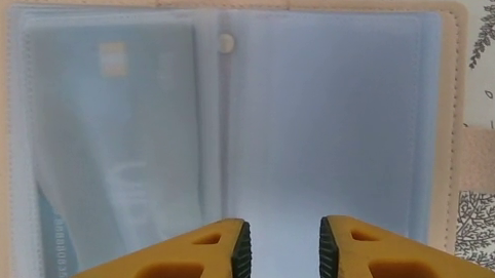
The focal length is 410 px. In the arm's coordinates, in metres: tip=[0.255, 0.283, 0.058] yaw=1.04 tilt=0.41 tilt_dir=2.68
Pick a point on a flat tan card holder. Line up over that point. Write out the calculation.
Flat tan card holder: at (334, 153)
Spot straight below the gripper: (289, 183)
Error right in the picture ≈ 0.015 m
Error up in the picture ≈ 0.010 m
Picture right, in the arm's axes = (cos(yaw), sin(yaw)) = (cos(1.04), sin(1.04)) = (0.506, 0.862)
Picture up, in the arm's axes = (-sin(yaw), cos(yaw)) = (-0.862, 0.506)
Move = error right × picture right + error up × picture up = 0.015 × (0.506, 0.862) + 0.010 × (-0.862, 0.506) = (-0.001, 0.018) m
Goal = tip + move = (0.255, 0.283) + (-0.001, 0.018) = (0.254, 0.301) m
Length of the move = √((-0.001)² + 0.018²) = 0.018 m
Lined up already (within 0.02 m)? 0.018 < 0.02, so yes
